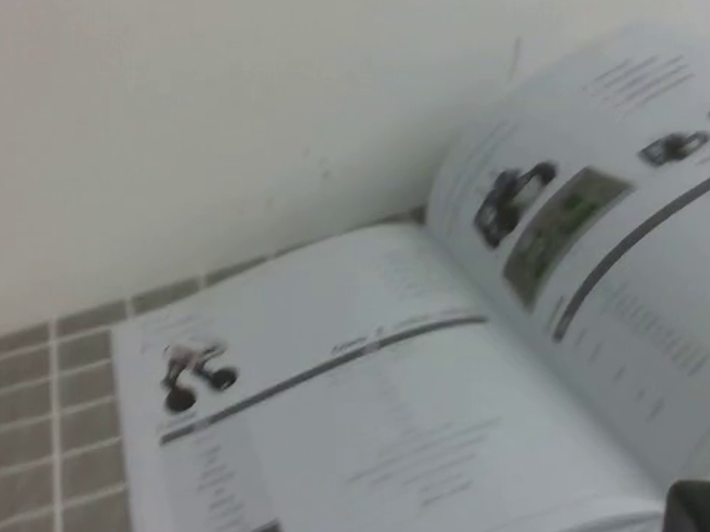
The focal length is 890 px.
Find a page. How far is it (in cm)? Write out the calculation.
Position in the image: (343, 440)
Endpoints: (134, 513), (534, 363)
Apparent span = sqrt((534 - 134)^2 + (513 - 363)^2) = 427 px
Real span: about 20.4 cm
Depth = focal length * real span / apparent span = 890 * 20.4 / 427 = 42.5 cm
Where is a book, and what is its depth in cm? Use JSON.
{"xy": [432, 426], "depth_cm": 41.6}
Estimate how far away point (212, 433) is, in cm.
45.6
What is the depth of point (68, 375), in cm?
52.8
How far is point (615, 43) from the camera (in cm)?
55.2
